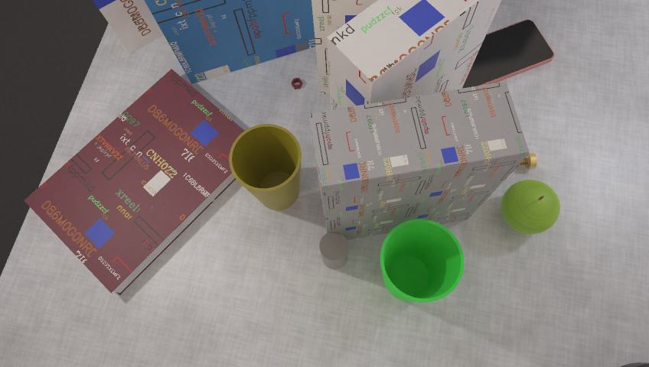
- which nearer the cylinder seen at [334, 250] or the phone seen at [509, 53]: cylinder
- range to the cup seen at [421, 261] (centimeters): 56
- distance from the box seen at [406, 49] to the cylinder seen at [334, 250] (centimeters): 22
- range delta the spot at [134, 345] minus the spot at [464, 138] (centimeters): 16
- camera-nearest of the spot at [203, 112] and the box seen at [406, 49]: box seen at [406, 49]
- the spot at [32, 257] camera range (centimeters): 58
